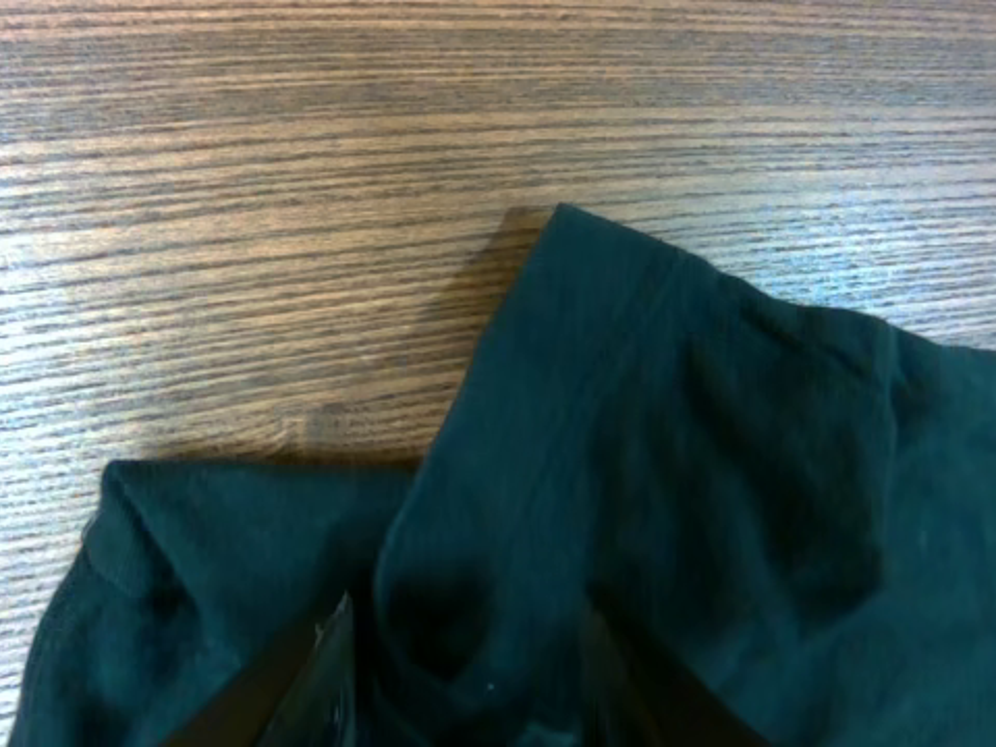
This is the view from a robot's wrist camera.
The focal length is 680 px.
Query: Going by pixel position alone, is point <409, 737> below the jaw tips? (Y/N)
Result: Y.
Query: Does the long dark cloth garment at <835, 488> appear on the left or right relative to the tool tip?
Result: Right.
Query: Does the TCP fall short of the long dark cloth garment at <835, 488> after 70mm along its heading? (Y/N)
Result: N.
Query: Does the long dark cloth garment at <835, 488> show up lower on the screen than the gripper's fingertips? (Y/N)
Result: N.
